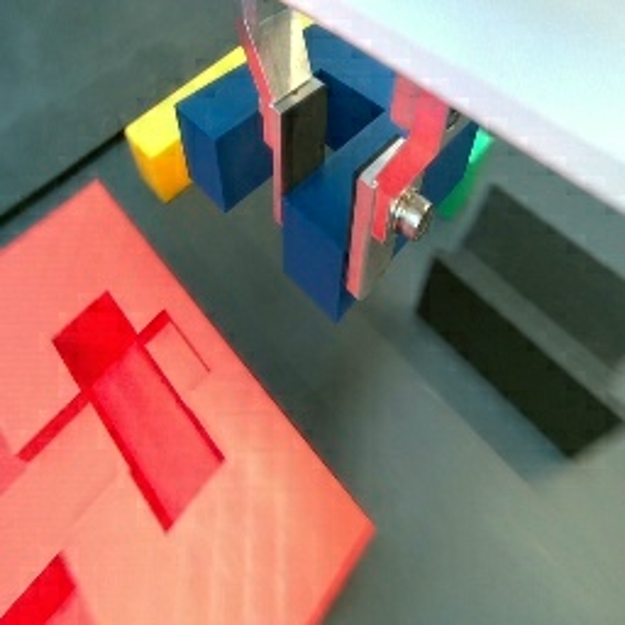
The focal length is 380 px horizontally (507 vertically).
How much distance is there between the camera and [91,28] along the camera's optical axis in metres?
0.320

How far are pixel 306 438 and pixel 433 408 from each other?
0.082 m

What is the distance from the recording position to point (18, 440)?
0.179 m

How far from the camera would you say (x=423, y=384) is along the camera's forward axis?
0.818 ft

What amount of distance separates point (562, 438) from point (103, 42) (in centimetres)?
41.3

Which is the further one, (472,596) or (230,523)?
(472,596)

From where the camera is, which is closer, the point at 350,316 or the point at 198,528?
the point at 198,528

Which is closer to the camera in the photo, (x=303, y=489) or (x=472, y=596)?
(x=303, y=489)

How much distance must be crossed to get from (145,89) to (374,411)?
0.973 feet

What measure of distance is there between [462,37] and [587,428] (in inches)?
8.19

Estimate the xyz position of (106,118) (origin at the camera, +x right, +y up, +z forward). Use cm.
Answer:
(-17.4, 12.9, 33.2)

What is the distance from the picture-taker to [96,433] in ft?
0.624

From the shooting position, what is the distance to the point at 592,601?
199 millimetres

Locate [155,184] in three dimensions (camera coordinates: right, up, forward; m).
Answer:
(-0.122, 0.080, 0.308)

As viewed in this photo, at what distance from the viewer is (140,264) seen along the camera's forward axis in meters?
0.220

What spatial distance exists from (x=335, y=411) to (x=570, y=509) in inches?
5.54

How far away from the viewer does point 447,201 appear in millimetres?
298

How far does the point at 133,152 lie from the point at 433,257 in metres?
0.242

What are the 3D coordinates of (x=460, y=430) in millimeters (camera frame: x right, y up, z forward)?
(97, -54, 237)

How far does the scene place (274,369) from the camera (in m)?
0.253

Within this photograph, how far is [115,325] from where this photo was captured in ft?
0.756

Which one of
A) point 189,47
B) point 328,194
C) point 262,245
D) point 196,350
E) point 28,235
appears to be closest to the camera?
point 328,194

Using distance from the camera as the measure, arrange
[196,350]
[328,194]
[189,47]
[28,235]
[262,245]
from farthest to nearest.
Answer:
[189,47] → [262,245] → [28,235] → [196,350] → [328,194]
